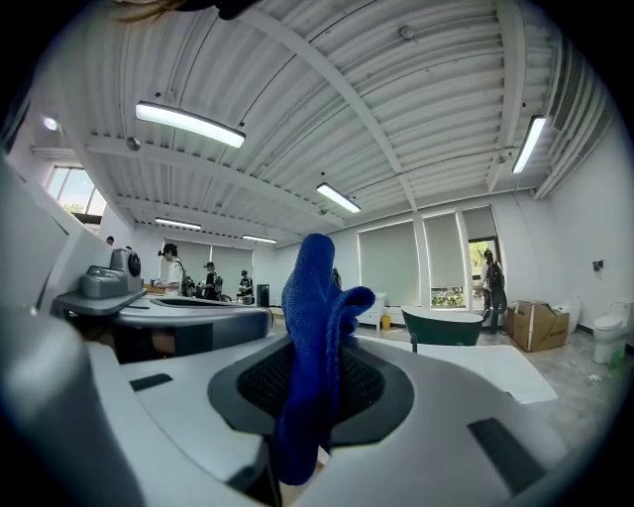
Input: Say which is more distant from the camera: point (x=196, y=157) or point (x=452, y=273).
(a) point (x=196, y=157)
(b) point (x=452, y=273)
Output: b
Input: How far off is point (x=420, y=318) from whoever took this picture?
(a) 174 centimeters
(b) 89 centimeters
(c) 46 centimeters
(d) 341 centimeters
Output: a
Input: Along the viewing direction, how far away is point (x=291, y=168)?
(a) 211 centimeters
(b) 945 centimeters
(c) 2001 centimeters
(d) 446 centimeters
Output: a
